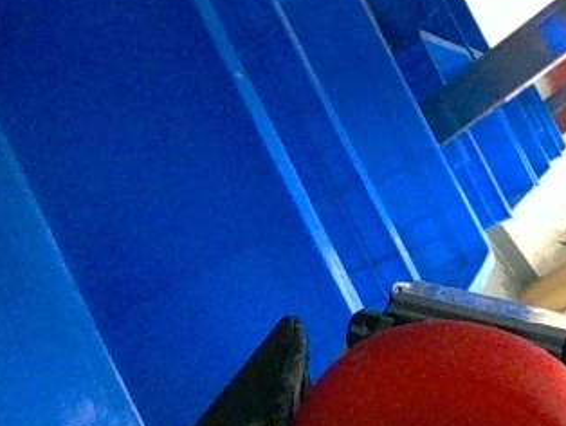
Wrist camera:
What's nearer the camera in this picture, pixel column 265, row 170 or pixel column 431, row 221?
Pixel column 265, row 170
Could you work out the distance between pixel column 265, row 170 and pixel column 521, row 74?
About 56.6 cm
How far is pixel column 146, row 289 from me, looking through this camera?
About 41.3 cm
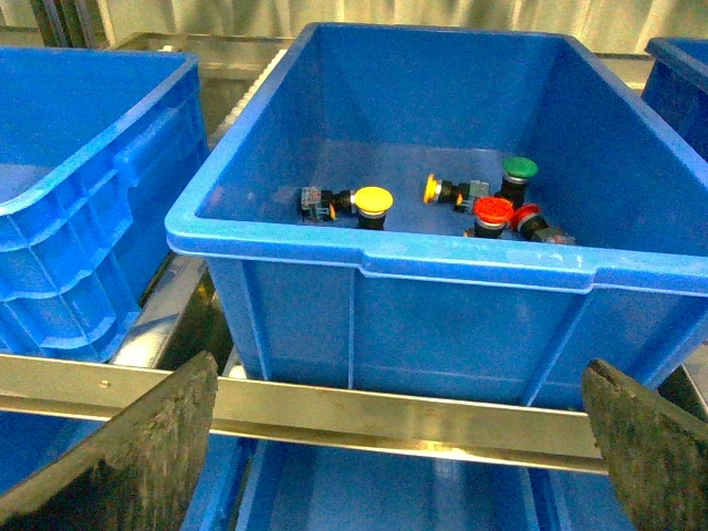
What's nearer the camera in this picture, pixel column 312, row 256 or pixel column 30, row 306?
Pixel column 312, row 256
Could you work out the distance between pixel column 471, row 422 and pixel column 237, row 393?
About 18.0 cm
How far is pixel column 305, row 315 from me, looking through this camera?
About 29.0 cm
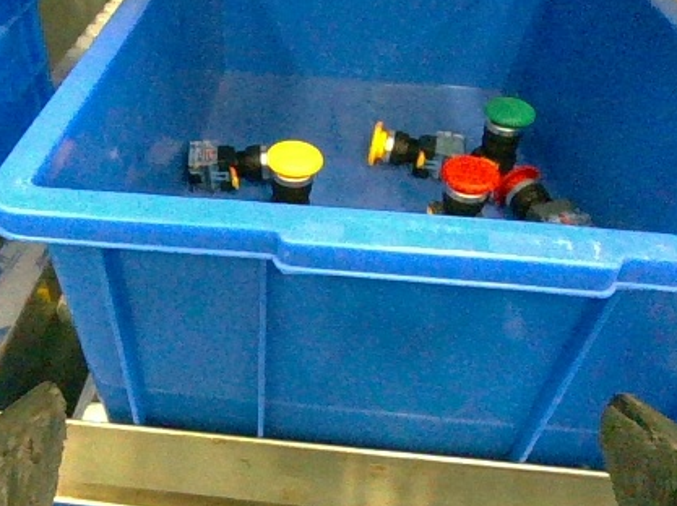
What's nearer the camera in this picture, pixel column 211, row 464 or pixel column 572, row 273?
Pixel column 572, row 273
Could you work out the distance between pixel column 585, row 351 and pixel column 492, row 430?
About 7.6 cm
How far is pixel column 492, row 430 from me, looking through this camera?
About 32.9 cm
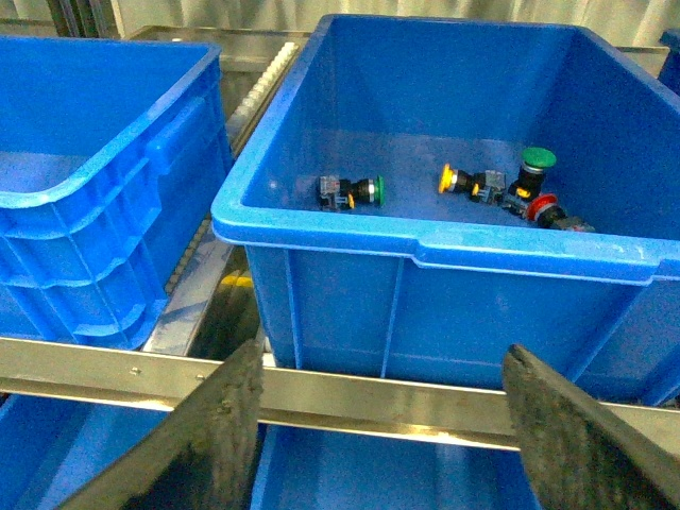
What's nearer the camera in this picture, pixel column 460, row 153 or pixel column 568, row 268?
Pixel column 568, row 268
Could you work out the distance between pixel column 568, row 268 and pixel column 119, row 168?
About 30.6 cm
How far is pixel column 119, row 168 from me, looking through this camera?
About 31.4 cm
